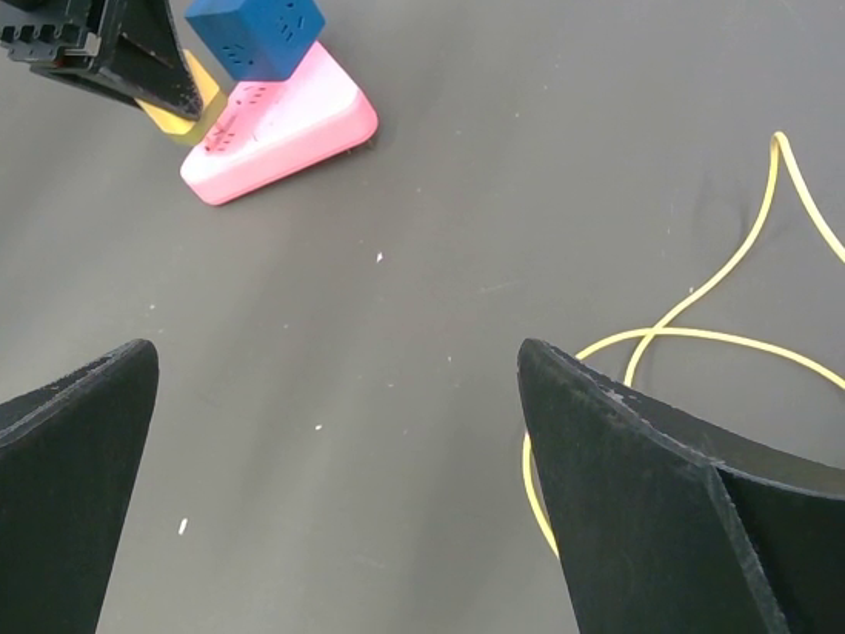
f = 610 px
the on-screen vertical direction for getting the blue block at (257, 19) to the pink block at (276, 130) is down
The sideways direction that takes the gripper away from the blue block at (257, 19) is right.
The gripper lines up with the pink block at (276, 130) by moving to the left.
